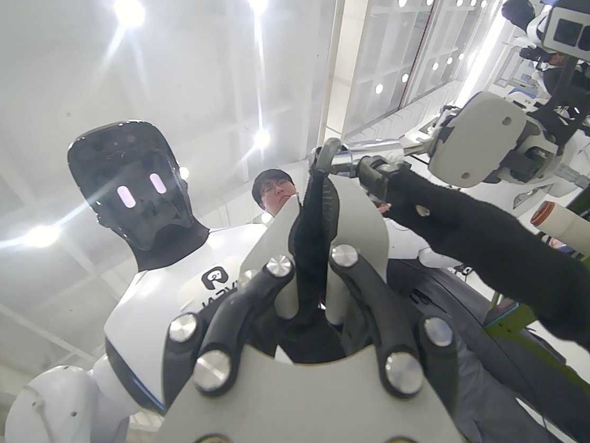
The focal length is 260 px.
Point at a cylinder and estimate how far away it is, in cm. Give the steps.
Position in the image: (552, 217)
Edges: (561, 241), (577, 215)
Span in pixels = sqrt((577 - 561)**2 + (241 - 215)**2) = 31 px
True span ~ 7.2 cm
Depth = focal length * true span / span in pixels = 260 * 7.2 / 31 = 60.4 cm
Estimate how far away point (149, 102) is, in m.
3.49
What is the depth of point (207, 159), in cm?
453.1
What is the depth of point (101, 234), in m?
3.89
